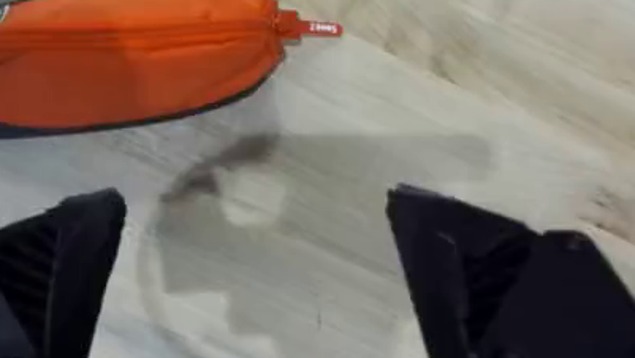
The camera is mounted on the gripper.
**I'd like the distance from the camera to the spot at (355,108). (in millimetres) Roughly is fine. Number only.**
390

**Out of the spot at (236,62) and the spot at (307,56), which one is the farther away?**
spot at (307,56)

**Is the camera more than 600 millimetres away from the spot at (15,190)?**
no

**The spot at (236,62) is how far from the spot at (355,108)? (in millimetres) Roughly is fine. Number only.**
102

**Let me know whether the spot at (170,197) is farther from the camera than 200 millimetres.**
yes

**how far apart the spot at (170,197) and the spot at (15,190)
(in millimetres) Roughly is fine. Number only.**
101

